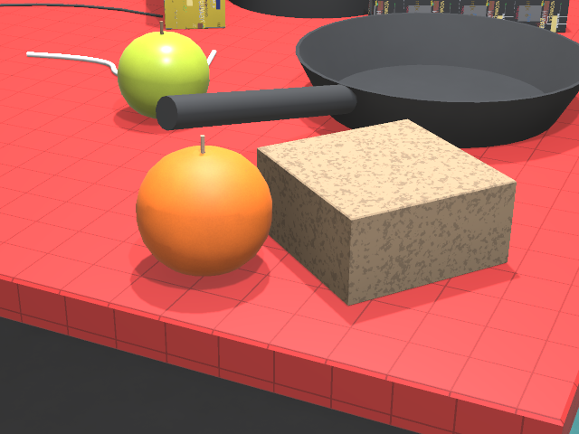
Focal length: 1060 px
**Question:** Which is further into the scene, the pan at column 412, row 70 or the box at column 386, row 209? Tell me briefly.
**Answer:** Farther: the pan

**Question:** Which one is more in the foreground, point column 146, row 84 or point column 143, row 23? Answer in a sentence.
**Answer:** That would be point column 146, row 84.

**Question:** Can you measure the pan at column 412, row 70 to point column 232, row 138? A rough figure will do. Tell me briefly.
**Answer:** Estimated: 22 centimetres.

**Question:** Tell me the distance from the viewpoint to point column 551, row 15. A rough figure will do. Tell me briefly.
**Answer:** Estimated at 107 centimetres.

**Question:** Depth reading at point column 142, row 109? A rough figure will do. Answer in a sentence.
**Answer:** That's 82 centimetres.

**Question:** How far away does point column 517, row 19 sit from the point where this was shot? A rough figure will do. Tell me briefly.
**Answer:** 107 centimetres, roughly.

